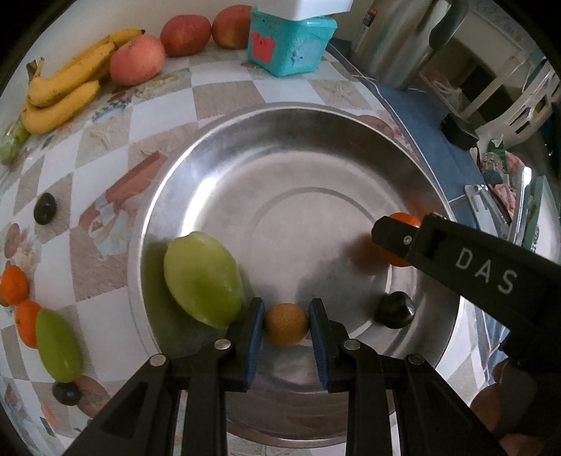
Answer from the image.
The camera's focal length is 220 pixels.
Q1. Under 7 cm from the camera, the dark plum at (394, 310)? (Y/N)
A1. N

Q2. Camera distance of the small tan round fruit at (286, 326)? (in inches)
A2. 4.2 in

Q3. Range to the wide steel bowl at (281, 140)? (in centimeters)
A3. 15.0 cm

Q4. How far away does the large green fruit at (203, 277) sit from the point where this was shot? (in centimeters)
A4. 9.8 cm

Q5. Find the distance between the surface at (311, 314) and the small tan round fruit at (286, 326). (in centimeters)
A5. 1.5 cm

